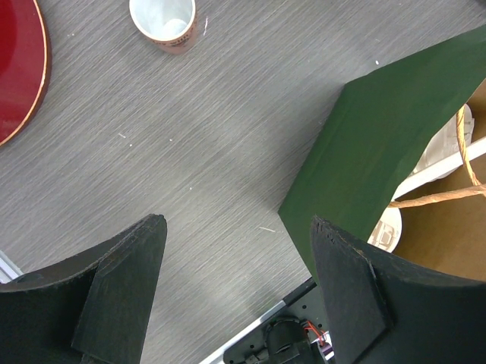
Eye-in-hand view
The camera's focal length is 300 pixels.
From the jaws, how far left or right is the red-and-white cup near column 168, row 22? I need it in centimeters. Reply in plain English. Centering the tool tip on the red-and-white cup near column 168, row 22 calls for a sideways translation of 9.2 cm left.
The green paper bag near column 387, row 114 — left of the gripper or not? Nope.
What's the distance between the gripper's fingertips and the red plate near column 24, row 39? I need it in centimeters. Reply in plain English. The distance from the fingertips to the red plate near column 24, row 39 is 42.1 cm.
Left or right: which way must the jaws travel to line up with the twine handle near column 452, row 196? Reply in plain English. The twine handle near column 452, row 196 lies to the gripper's right.
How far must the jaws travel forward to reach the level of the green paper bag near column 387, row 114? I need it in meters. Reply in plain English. The forward distance from the fingertips along the approach axis to the green paper bag near column 387, row 114 is 0.108 m.
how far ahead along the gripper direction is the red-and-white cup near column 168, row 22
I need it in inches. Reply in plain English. In the gripper's forward direction, the gap from the tips to the red-and-white cup near column 168, row 22 measures 12.9 in.
